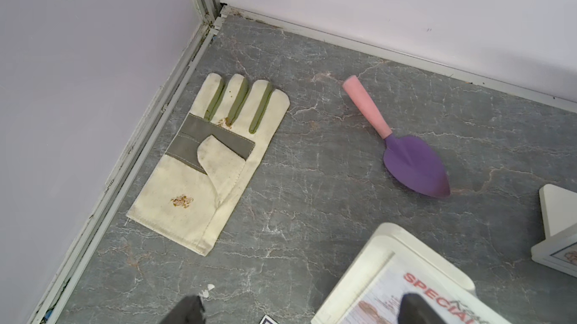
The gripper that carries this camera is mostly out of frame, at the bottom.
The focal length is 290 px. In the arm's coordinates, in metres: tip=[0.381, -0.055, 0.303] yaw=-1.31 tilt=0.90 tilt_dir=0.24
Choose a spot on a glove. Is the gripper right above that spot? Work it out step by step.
Glove: at (190, 194)
Spot straight below the gripper: (289, 297)
Error right in the picture ≈ -0.141 m
Error up in the picture ≈ 0.124 m
Picture right, in the arm's axes = (cos(yaw), sin(yaw)) = (cos(-1.31), sin(-1.31)) = (0.258, -0.966)
Picture up, in the arm's axes = (-sin(yaw), cos(yaw)) = (0.966, 0.258)
Move = error right × picture right + error up × picture up = -0.141 × (0.258, -0.966) + 0.124 × (0.966, 0.258) = (0.083, 0.168) m
New position = tip + move = (0.381, -0.055) + (0.083, 0.168) = (0.464, 0.113) m
Distance to move = √(0.083² + 0.168²) = 0.187 m
Lined up (within 0.02 m)? 0.187 ≥ 0.02, so no
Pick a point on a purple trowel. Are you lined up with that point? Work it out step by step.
Purple trowel: at (414, 163)
Spot straight below the gripper: (289, 297)
Error right in the picture ≈ 0.181 m
Error up in the picture ≈ 0.164 m
Picture right, in the arm's axes = (cos(yaw), sin(yaw)) = (cos(-1.31), sin(-1.31)) = (0.258, -0.966)
Picture up, in the arm's axes = (-sin(yaw), cos(yaw)) = (0.966, 0.258)
Move = error right × picture right + error up × picture up = 0.181 × (0.258, -0.966) + 0.164 × (0.966, 0.258) = (0.205, -0.133) m
New position = tip + move = (0.381, -0.055) + (0.205, -0.133) = (0.586, -0.188) m
Distance to move = √(0.205² + (-0.133)²) = 0.244 m
Lined up (within 0.02 m)? 0.244 ≥ 0.02, so no
